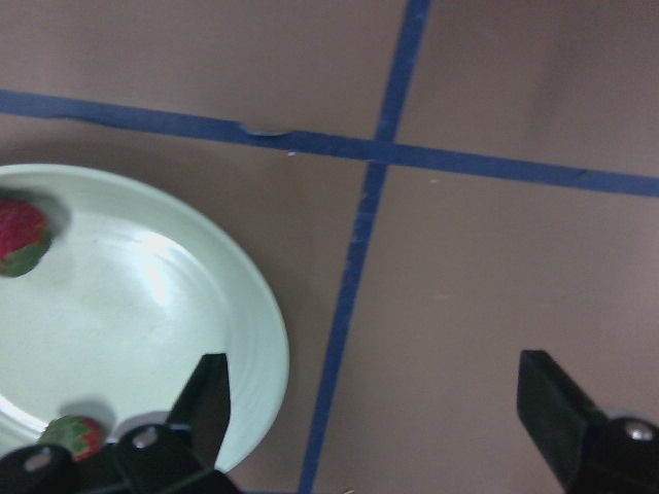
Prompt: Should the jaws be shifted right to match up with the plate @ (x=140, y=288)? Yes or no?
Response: no

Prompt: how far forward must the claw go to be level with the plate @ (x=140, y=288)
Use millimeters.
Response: 74

